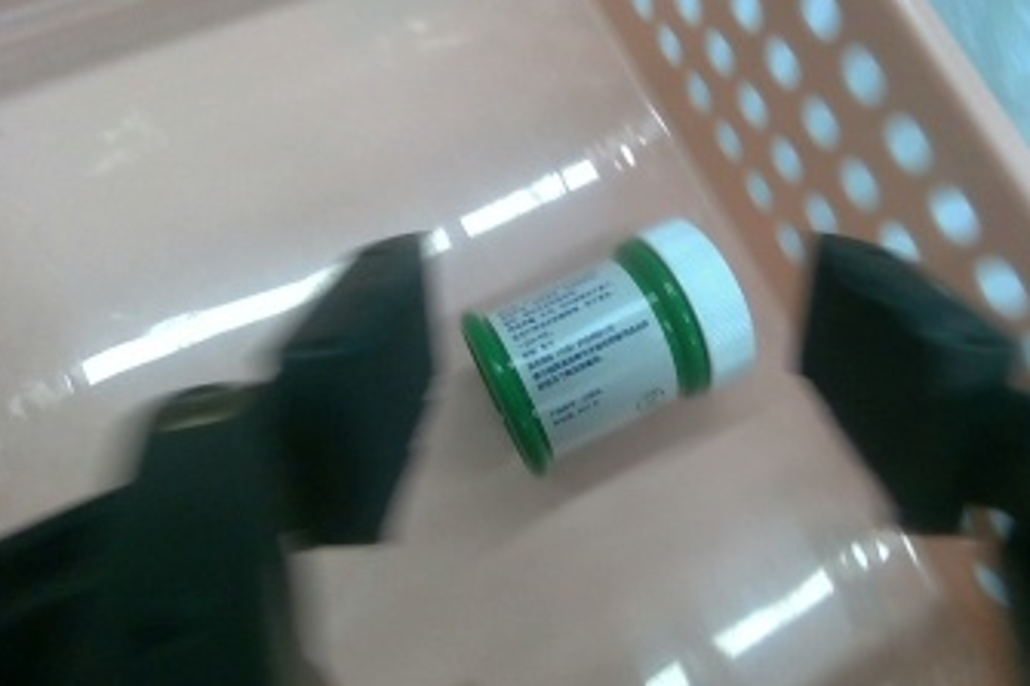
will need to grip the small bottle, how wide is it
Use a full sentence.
The small bottle is approximately 35 mm in width.

